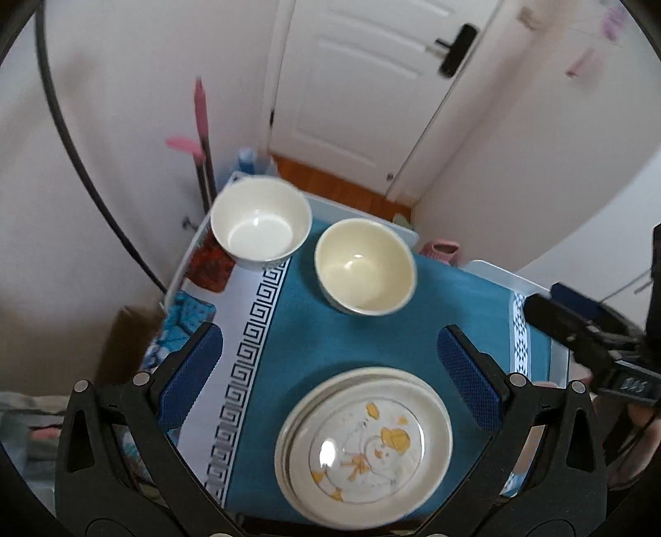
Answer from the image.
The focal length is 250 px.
### The surface at <479, 386> or the surface at <334, 298>, farther from camera?
Depth comparison of the surface at <479, 386> and the surface at <334, 298>: the farther is the surface at <334, 298>.

### The cream ceramic bowl seen at <366, 266> and the surface at <439, 174>: which is further from the camera?
Of the cream ceramic bowl seen at <366, 266> and the surface at <439, 174>, the camera is farther from the surface at <439, 174>.

### Where in the image can you see a white ceramic bowl?
<261, 222>

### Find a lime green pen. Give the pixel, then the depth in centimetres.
There isn't a lime green pen in this view.

